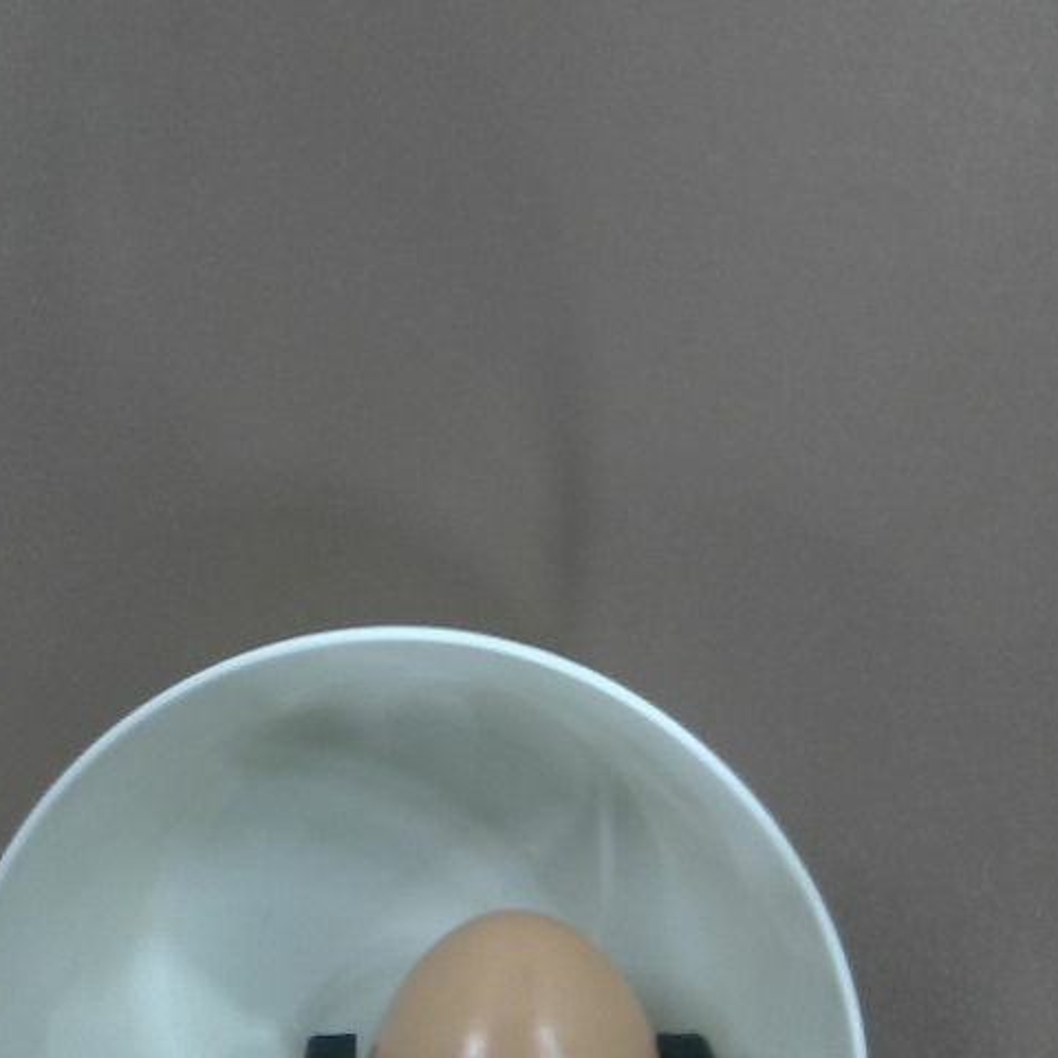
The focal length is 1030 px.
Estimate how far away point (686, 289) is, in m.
0.181
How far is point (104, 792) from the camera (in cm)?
14.4
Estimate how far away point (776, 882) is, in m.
0.134
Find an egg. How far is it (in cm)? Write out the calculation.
Pixel: (514, 986)
Opposite edges: (402, 984), (629, 984)
Span in pixels = 629 − 402 = 227 px
Physical span ≈ 3.3 cm
Distance from the camera = focal length × physical span / span in pixels = 1030 × 3.3 / 227 = 15.0 cm
